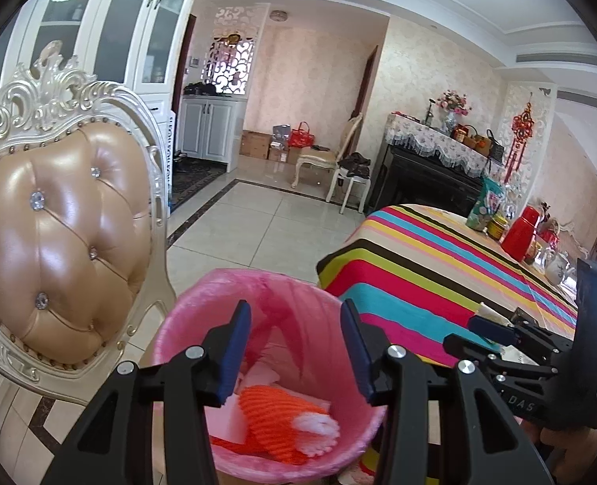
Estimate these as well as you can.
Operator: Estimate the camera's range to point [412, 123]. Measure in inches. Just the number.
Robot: 82.3
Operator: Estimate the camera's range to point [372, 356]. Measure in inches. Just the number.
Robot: 3.0
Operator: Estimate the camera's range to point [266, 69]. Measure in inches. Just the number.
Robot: 131.8
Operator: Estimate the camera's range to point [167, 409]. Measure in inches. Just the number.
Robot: 1.9
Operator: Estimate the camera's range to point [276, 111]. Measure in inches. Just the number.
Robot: 146.8
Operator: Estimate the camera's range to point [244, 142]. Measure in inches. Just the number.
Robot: 147.4
